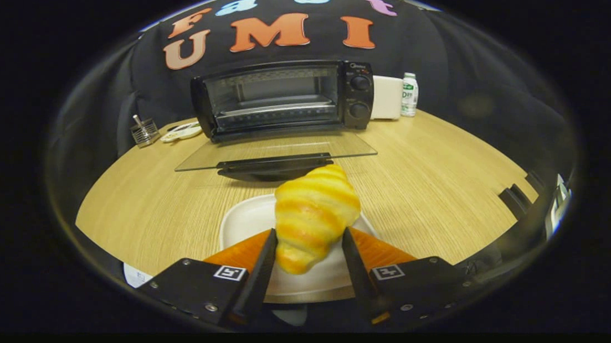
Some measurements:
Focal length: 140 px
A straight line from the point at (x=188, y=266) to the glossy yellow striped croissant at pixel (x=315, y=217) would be 10.7cm long.
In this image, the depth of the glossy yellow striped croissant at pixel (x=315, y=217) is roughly 11.6cm.
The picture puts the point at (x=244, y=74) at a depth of 24.7cm.
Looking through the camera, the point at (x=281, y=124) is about 34.0cm away.
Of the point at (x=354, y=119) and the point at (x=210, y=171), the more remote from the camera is the point at (x=354, y=119).
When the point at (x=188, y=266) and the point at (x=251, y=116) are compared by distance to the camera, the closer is the point at (x=188, y=266).
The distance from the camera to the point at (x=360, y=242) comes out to 10.6cm.
